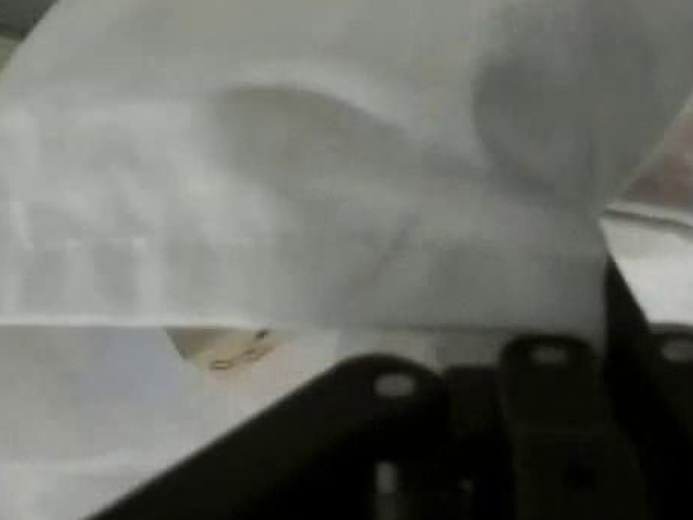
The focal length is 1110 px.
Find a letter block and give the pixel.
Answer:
(237, 352)

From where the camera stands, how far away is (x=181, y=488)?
105 millimetres

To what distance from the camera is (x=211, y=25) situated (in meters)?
0.15

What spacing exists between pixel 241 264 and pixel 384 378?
3.0 cm

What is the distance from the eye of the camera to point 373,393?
11.9cm

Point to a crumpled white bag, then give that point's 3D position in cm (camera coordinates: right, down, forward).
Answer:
(351, 120), at (0.1, -1.8, 14.3)

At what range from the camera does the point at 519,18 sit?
14.6 cm

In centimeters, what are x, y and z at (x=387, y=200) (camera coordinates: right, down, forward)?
(0.5, -0.8, 14.1)

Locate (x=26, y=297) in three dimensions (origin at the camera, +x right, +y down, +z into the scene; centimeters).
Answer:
(-4.2, 0.5, 14.9)

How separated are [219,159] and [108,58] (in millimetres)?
27

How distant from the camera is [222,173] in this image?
0.14 m

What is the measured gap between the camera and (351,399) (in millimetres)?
118

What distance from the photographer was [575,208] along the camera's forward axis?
147 mm

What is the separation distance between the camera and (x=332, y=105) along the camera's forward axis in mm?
143

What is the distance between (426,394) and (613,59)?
0.06 metres
